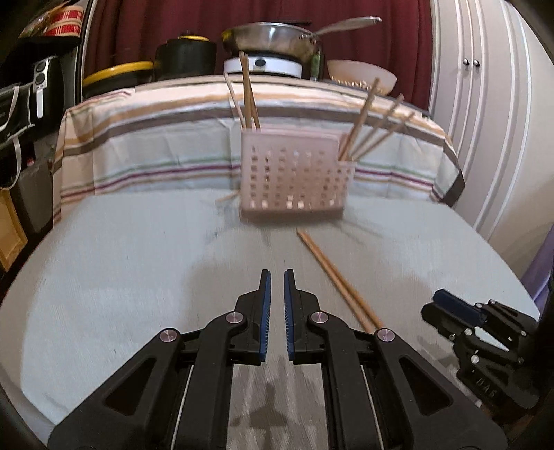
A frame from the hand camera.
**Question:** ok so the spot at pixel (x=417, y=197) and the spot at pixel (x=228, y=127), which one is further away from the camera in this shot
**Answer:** The spot at pixel (x=417, y=197)

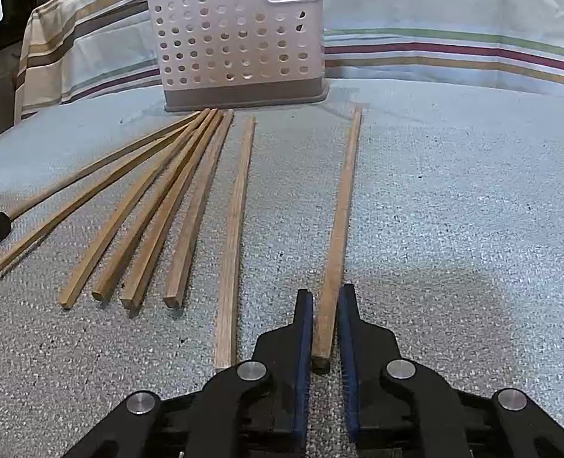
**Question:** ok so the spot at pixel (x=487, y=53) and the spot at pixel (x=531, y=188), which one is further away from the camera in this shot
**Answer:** The spot at pixel (x=487, y=53)

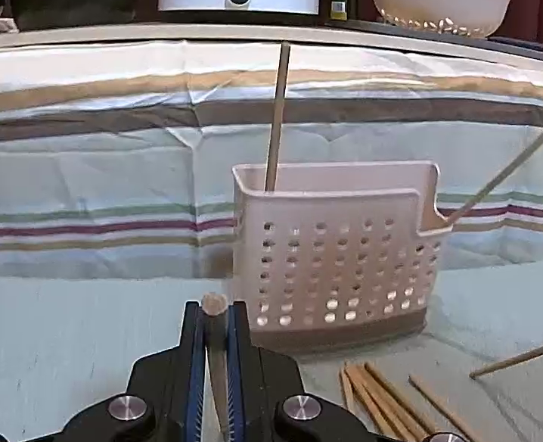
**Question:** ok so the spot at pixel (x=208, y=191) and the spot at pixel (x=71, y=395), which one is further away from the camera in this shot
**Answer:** The spot at pixel (x=208, y=191)

